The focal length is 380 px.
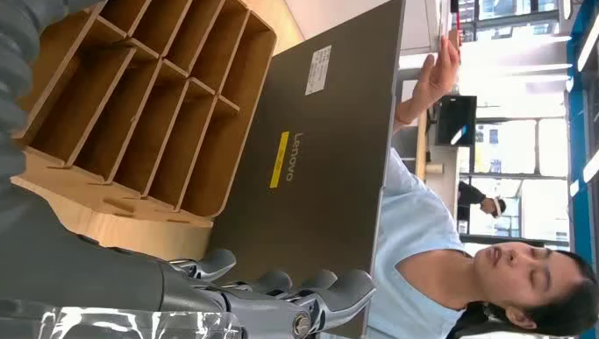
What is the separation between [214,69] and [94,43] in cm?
8.7

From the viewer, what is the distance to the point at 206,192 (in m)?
0.273

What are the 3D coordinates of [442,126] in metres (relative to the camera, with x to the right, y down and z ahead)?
(1.040, -0.312, 2.832)

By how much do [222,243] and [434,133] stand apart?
266.8 cm

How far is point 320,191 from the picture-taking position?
1.191 feet

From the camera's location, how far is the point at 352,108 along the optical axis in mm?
377

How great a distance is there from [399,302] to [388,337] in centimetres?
9.0

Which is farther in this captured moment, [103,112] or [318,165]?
[318,165]

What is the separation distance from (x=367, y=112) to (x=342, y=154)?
46 millimetres

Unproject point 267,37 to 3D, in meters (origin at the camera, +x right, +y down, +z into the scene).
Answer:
(-0.029, -0.117, 0.338)

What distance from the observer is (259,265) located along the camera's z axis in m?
0.382

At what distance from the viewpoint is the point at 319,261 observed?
33.1cm

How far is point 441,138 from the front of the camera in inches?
111.07

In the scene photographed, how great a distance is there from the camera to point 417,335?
0.855 m

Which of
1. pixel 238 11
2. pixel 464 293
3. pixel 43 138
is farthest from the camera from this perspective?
pixel 464 293

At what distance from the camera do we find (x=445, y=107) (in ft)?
9.343

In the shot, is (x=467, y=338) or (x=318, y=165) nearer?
(x=318, y=165)
